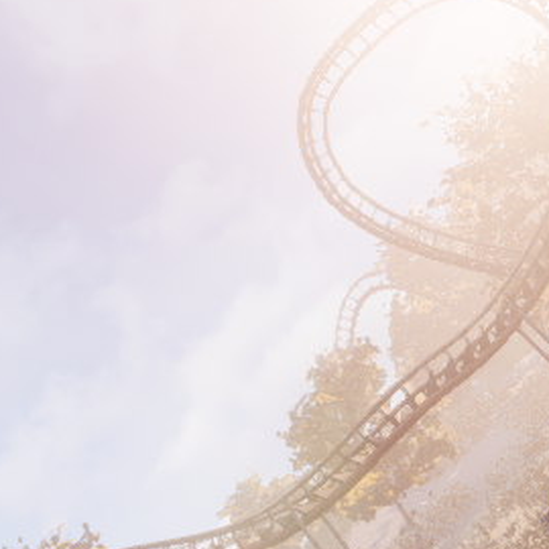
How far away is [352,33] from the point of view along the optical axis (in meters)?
29.6

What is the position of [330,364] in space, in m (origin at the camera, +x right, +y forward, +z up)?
(3.98, 43.36, -5.79)

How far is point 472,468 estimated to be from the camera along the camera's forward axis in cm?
5998

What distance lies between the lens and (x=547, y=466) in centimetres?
4325

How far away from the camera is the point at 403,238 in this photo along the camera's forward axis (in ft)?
100

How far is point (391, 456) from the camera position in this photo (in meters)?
41.5

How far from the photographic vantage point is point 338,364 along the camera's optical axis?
1702 inches

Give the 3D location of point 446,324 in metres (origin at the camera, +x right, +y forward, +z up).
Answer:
(21.04, 76.87, -5.70)

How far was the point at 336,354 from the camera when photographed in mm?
45941

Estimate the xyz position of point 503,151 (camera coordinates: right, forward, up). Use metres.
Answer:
(12.07, 32.47, 6.51)

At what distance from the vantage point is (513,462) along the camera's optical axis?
5115 cm

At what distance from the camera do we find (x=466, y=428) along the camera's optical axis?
7732cm
